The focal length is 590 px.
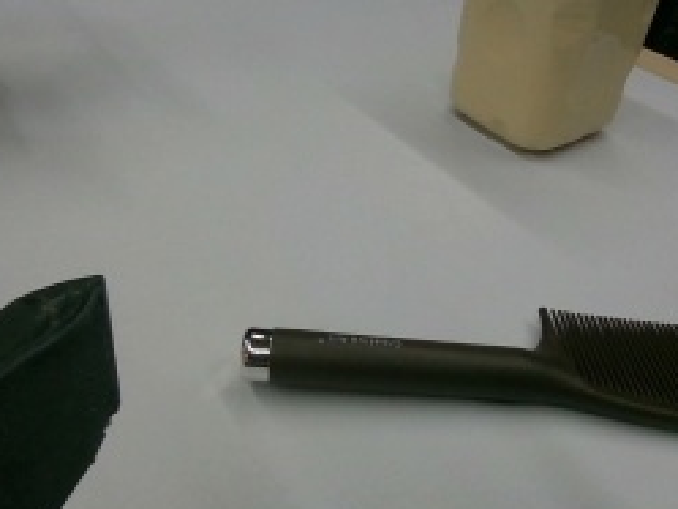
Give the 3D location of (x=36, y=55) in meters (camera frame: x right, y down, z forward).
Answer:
(-0.211, -0.139, 0.416)

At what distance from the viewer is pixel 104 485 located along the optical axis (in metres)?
0.181

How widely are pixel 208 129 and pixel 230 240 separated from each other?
0.106m

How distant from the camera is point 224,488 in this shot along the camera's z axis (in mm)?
182

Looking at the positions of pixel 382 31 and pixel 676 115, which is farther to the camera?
pixel 382 31

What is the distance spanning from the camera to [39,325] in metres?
0.071

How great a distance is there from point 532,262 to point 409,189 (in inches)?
3.01

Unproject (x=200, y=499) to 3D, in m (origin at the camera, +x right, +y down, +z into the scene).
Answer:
(-0.042, 0.075, 0.179)

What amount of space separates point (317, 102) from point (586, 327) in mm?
228

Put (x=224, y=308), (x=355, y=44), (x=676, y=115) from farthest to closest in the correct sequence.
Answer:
(x=355, y=44) > (x=676, y=115) > (x=224, y=308)

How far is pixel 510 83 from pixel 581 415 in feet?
0.615

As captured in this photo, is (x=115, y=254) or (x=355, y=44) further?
(x=355, y=44)

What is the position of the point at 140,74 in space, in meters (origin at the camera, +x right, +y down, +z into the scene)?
(-0.133, -0.121, 0.400)

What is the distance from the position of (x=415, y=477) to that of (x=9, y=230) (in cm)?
21.1

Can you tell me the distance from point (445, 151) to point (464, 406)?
176 millimetres

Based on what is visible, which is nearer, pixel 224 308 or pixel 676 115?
pixel 224 308

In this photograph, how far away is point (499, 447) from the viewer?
19.6cm

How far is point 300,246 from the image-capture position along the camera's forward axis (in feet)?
0.890

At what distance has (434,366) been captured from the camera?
0.201 m

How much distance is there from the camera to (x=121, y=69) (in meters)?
0.405

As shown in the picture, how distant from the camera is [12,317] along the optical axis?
73 millimetres

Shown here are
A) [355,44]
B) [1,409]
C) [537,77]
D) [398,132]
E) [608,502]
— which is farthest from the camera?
[355,44]

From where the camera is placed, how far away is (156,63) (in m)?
0.414
